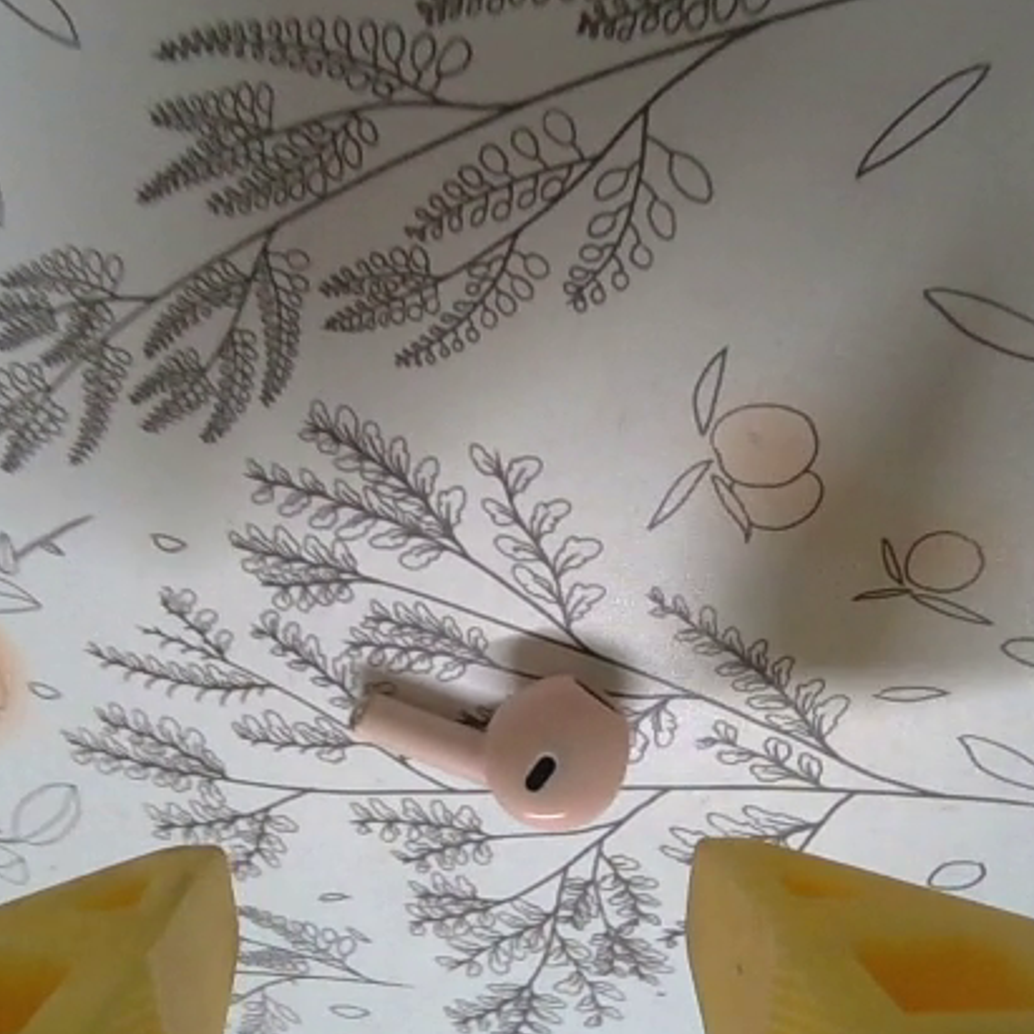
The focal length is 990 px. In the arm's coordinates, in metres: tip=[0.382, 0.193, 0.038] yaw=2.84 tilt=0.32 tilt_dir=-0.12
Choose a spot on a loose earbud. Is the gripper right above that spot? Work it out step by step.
Loose earbud: pixel (509, 738)
Going straight down, the gripper lands at: (514, 747)
Gap right in the picture ≈ 0.000 m
Gap up in the picture ≈ 0.001 m
Picture right, in the arm's axes = (cos(yaw), sin(yaw)) = (cos(2.84), sin(2.84)) = (-0.955, 0.297)
Picture up, in the arm's axes = (-sin(yaw), cos(yaw)) = (-0.297, -0.955)
Move = gap right × picture right + gap up × picture up = 0.000 × (-0.955, 0.297) + 0.001 × (-0.297, -0.955) = (0.000, -0.001) m
Goal = tip + move = (0.382, 0.193) + (0.000, -0.001) = (0.382, 0.192) m
Distance to move = √(0.000² + (-0.001)²) = 0.001 m
Lined up (within 0.02 m)? 0.001 < 0.02, so yes
